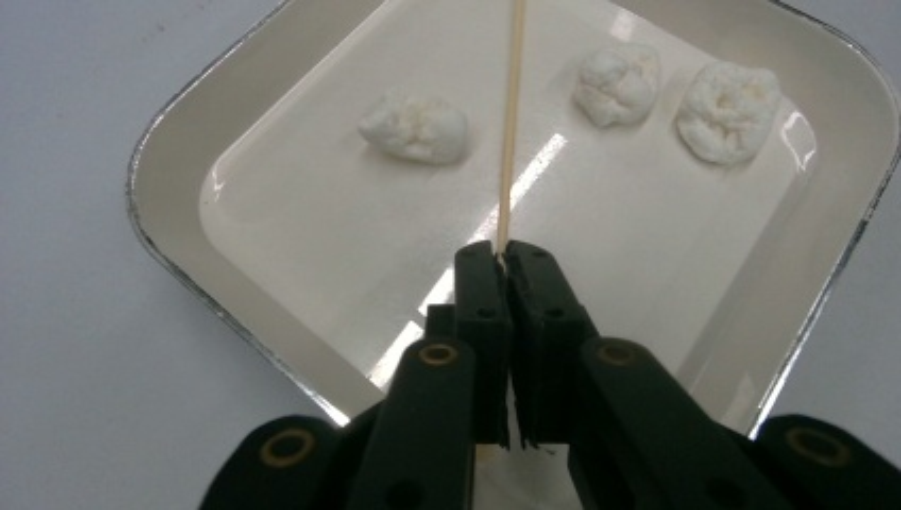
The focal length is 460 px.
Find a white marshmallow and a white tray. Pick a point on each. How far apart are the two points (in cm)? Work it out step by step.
White marshmallow: pixel (729, 100), depth: about 12.1 cm
White tray: pixel (304, 228), depth: about 12.1 cm
Difference across the image: about 11.8 cm
Depth difference = 12.1 - 12.1 = 0.0 cm
Distance = sqrt(difference across the image^2 + depth difference^2) = sqrt(11.8^2 + 0.0^2) = 11.8 cm
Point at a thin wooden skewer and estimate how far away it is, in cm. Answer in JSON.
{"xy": [502, 217], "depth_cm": 12.1}
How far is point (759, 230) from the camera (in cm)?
11.9
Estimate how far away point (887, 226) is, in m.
0.12
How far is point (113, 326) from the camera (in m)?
0.12
